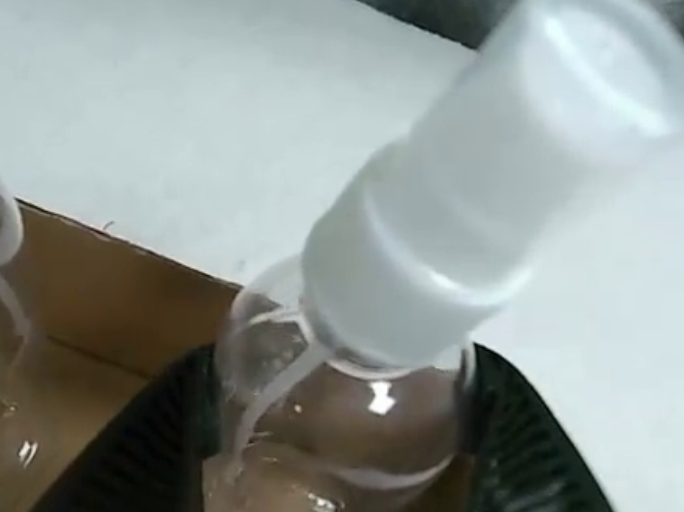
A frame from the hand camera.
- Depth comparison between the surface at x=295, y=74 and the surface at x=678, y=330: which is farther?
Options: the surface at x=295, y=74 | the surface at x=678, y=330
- the surface at x=295, y=74
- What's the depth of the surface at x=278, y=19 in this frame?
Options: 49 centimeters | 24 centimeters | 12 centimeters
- 24 centimeters
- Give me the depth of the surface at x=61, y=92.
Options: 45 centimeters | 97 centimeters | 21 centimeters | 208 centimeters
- 21 centimeters
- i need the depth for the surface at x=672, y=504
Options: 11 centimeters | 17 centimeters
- 17 centimeters
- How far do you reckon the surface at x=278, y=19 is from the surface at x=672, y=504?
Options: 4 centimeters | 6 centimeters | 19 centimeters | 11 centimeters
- 19 centimeters
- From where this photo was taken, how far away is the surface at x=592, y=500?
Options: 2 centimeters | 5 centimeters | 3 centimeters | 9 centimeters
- 9 centimeters
